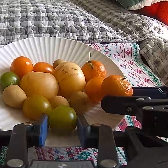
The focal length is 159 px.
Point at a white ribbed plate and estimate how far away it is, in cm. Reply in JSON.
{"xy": [46, 46], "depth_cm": 27.8}
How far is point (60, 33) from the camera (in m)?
0.332
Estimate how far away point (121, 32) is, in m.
0.385
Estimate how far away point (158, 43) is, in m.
0.331
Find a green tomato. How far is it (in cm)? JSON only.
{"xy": [62, 118], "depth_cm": 14.0}
